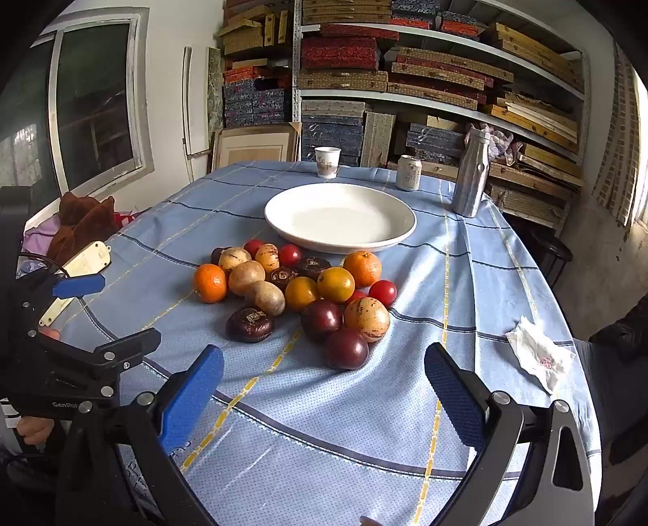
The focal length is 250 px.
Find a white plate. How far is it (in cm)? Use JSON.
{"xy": [334, 218], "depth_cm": 44.2}
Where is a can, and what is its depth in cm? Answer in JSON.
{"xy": [408, 176], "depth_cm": 58.6}
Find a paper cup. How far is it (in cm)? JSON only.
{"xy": [327, 155], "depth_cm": 62.2}
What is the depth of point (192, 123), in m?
1.28
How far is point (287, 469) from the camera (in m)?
0.13
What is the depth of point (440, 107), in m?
1.06
